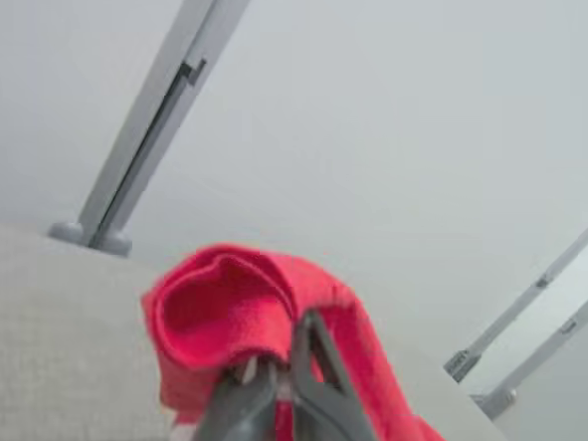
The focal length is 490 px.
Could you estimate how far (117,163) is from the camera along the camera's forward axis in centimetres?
50.2

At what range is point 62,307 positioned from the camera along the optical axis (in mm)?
296

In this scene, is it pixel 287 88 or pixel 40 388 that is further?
pixel 287 88

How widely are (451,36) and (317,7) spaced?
6.98 inches

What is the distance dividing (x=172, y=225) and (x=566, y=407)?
79.9cm

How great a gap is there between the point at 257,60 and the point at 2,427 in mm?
420

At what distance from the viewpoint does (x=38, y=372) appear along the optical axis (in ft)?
0.79

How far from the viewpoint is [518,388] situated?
96.8 centimetres

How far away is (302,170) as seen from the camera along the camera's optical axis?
616 mm

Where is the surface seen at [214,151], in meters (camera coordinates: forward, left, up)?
(0.551, 0.090, 0.076)

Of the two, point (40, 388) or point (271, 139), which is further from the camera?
point (271, 139)

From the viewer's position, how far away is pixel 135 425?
9.83 inches

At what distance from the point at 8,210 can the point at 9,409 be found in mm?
309

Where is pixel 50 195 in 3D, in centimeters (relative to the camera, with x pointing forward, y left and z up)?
(48.1, 24.2, 2.4)

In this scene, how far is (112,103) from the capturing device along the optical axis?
473mm

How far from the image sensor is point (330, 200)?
25.88 inches

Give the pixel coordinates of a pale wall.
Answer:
[452, 54]

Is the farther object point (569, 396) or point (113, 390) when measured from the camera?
point (569, 396)
